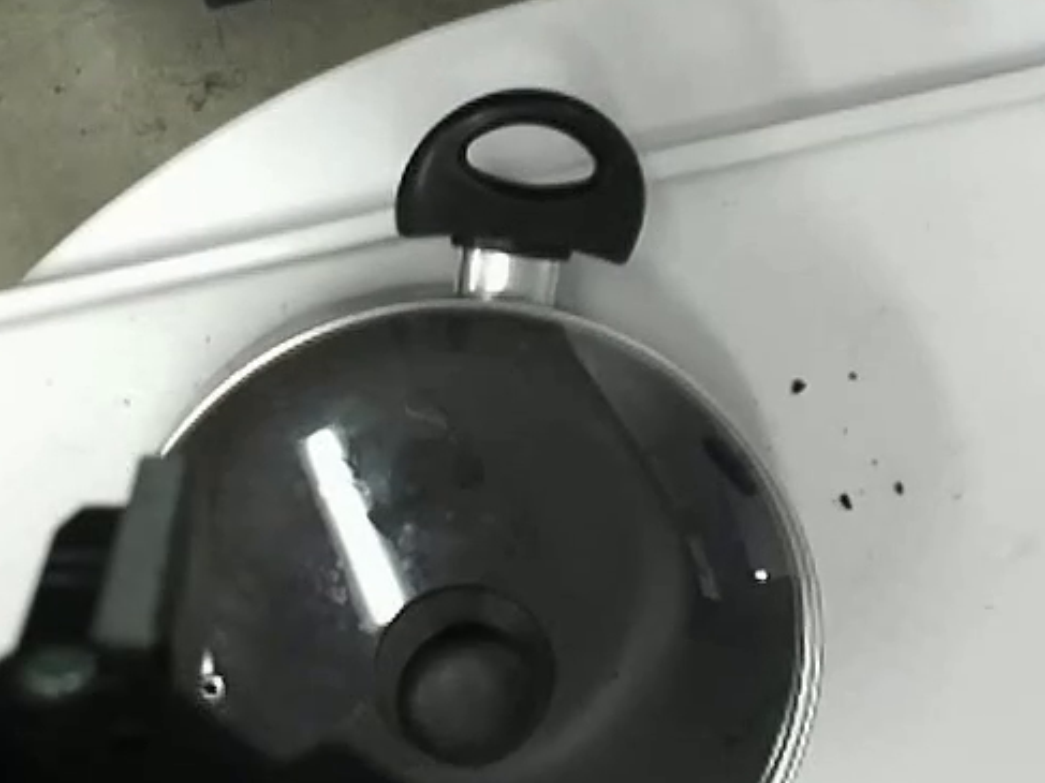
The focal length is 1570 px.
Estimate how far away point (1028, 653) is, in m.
0.65
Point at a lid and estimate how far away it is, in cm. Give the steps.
Pixel: (507, 462)
Edges: (176, 436), (808, 683)
Span in the image = sqrt((808 - 176)^2 + (683 - 436)^2) = 679 px
Physical span: about 23.8 cm
Distance from the camera = focal length * physical span / span in the image = 1570 * 23.8 / 679 = 55.0 cm
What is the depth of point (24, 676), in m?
0.12
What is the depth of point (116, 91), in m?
1.57
